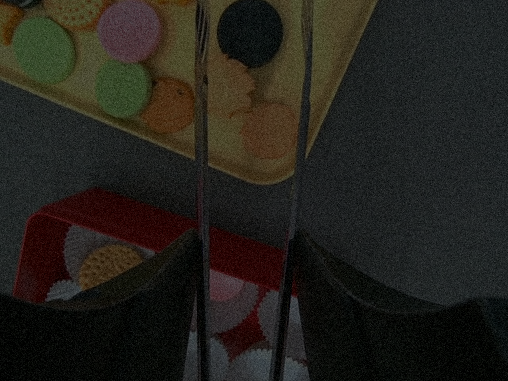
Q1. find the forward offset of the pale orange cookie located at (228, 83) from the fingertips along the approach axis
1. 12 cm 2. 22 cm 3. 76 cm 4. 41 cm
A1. 1. 12 cm

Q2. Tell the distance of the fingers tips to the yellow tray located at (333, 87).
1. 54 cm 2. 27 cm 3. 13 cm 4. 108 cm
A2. 3. 13 cm

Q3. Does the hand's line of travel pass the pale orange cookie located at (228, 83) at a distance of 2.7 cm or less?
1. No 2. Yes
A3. 2. Yes

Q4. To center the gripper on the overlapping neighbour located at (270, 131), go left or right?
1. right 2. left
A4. 1. right

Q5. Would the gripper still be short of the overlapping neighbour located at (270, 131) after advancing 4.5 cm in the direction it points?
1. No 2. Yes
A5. 2. Yes

